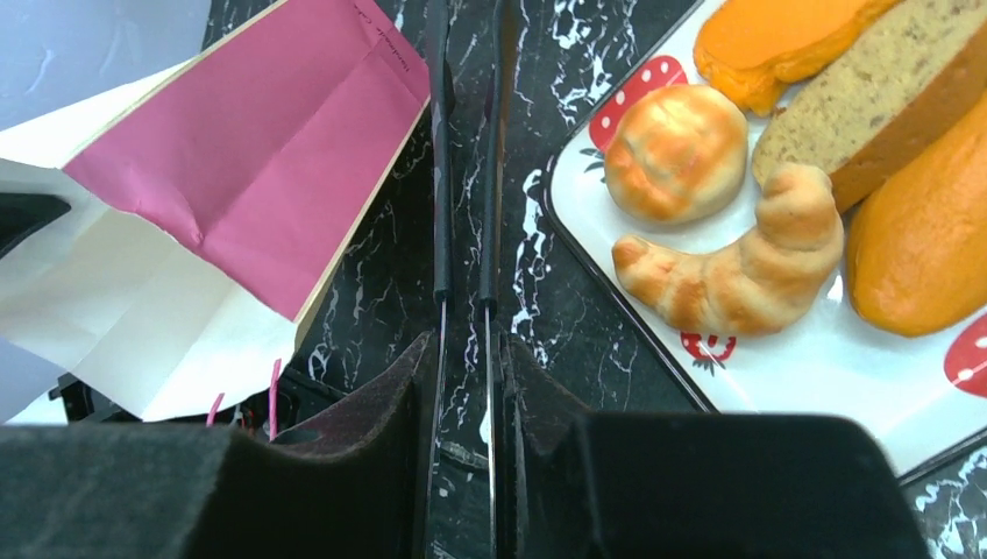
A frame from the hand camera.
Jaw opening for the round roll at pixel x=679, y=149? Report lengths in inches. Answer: 3.0 inches
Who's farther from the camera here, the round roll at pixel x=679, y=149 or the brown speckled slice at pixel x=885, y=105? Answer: The round roll
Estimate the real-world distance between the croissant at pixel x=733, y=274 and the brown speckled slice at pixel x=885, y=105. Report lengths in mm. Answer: 92 millimetres
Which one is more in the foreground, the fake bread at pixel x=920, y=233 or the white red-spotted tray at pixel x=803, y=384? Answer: The fake bread
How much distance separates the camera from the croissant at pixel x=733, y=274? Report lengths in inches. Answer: 9.4 inches
